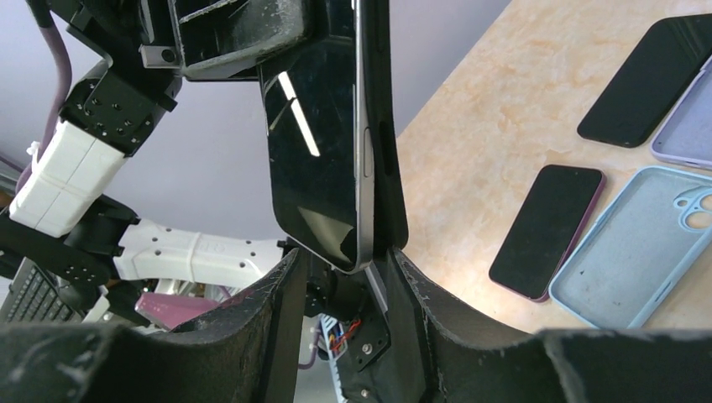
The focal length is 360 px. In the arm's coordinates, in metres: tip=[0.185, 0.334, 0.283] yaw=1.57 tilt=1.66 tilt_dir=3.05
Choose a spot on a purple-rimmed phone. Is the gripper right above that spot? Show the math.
Purple-rimmed phone: at (547, 231)
Spot straight below the gripper: (346, 254)
Gap right in the image ≈ 0.025 m
Gap up in the image ≈ 0.158 m
Image right, in the arm's axes = (cos(yaw), sin(yaw)) = (cos(1.57), sin(1.57)) = (0.001, 1.000)
Image up, in the arm's axes = (-sin(yaw), cos(yaw)) = (-1.000, 0.001)
Move = gap right * image right + gap up * image up = 0.025 * (0.001, 1.000) + 0.158 * (-1.000, 0.001) = (-0.158, 0.025) m
Target = tip + move = (0.185, 0.334) + (-0.158, 0.025) = (0.027, 0.359) m
Distance to move = sqrt((-0.158)^2 + 0.025^2) = 0.160 m
Lined up (within 0.02 m)? 0.160 >= 0.02, so no
